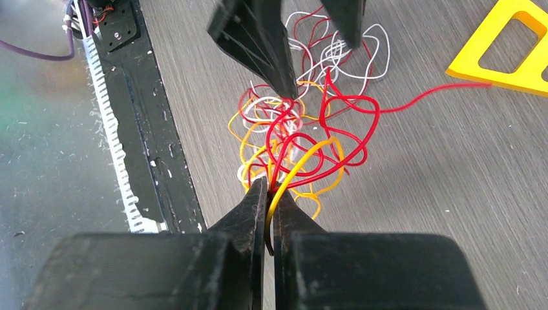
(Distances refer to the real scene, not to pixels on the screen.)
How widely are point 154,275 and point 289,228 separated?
2.19 inches

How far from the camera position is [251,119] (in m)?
0.376

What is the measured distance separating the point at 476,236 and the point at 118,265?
1.162ft

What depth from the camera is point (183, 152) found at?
0.411 metres

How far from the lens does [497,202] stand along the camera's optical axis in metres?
0.287

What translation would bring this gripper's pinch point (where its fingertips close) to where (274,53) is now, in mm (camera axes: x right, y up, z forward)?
(3, 87, 41)

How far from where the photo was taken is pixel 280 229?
83mm

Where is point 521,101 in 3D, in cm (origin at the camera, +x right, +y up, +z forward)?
(25.4, 5.6, 28.6)

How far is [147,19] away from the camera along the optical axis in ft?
1.471

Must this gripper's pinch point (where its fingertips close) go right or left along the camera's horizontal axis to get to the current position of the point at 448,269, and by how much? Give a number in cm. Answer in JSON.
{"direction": "right", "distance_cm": 2.3}

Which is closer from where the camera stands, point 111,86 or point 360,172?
point 360,172

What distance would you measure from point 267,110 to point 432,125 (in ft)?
0.646

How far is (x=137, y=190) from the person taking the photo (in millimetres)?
428

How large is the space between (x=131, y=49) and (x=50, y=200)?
0.301m

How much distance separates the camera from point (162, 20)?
17.26 inches

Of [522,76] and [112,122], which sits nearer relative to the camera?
[522,76]

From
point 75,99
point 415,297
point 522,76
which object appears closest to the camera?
point 415,297

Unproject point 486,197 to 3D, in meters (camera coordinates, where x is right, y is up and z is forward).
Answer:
(0.222, -0.044, 0.291)

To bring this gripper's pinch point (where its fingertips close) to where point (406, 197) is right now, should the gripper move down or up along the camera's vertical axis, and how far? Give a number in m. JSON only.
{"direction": "down", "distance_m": 0.030}

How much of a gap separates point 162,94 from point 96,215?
0.740ft

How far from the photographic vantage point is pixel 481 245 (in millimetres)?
290

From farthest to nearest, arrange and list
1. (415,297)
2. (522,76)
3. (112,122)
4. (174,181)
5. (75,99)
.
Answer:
1. (75,99)
2. (112,122)
3. (174,181)
4. (522,76)
5. (415,297)

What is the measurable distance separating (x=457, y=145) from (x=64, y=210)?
596 mm

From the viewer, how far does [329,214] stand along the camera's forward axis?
340mm

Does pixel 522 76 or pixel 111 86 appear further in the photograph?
pixel 111 86

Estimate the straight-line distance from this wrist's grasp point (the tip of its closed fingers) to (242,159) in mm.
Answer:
232

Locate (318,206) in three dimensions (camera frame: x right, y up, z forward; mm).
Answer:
(53, -62, 343)
